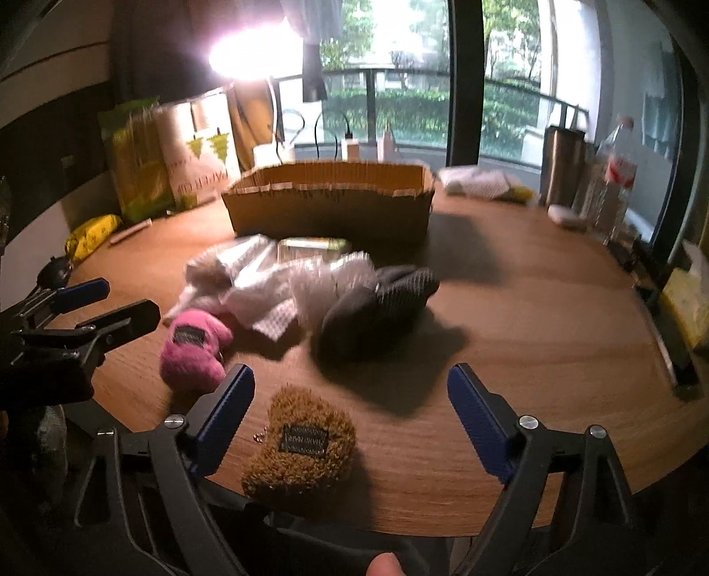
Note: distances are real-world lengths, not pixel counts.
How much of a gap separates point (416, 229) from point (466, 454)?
232 millimetres

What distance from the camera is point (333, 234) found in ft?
1.059

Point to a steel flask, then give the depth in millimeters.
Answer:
(562, 165), 340 millimeters

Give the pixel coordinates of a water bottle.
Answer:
(615, 172)

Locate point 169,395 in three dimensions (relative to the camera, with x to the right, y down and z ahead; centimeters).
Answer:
(-14.1, 8.3, 16.8)

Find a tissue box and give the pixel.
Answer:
(686, 297)

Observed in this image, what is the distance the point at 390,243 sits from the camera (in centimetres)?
31.5

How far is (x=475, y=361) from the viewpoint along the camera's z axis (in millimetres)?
185

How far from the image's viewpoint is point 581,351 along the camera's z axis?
0.572 ft

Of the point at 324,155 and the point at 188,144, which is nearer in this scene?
the point at 188,144

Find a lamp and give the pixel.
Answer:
[247,57]

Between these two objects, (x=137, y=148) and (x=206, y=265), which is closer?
(x=206, y=265)

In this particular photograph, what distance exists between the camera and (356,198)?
11.04 inches

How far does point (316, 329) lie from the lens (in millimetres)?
219

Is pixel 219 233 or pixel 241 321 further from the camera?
pixel 219 233

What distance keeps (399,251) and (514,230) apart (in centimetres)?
19.3

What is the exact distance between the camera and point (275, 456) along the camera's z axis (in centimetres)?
11.4

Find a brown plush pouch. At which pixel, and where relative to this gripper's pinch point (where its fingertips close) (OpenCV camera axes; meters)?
(301, 442), offset (-0.025, 0.040, -0.009)

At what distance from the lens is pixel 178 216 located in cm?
43.4

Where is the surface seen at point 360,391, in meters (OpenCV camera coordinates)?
(0.007, 0.069, 0.176)

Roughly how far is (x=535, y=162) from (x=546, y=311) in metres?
2.062

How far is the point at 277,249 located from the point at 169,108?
37.0cm
